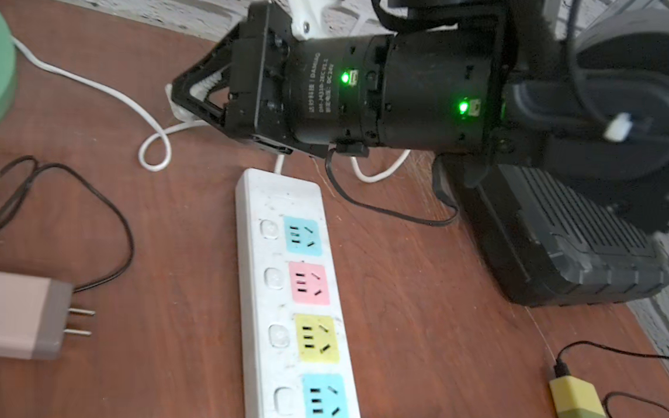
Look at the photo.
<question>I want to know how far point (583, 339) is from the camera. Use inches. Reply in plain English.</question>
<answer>In camera coordinates, point (583, 339) has a depth of 20.8 inches.</answer>
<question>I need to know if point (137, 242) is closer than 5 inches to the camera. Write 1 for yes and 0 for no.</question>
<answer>0</answer>
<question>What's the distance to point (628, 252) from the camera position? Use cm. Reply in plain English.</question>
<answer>Looking through the camera, point (628, 252) is about 53.8 centimeters away.</answer>
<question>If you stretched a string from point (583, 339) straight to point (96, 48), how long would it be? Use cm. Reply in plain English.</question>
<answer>The segment joining point (583, 339) and point (96, 48) has a length of 63.1 centimeters.</answer>
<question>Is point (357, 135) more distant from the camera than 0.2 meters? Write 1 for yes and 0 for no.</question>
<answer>1</answer>
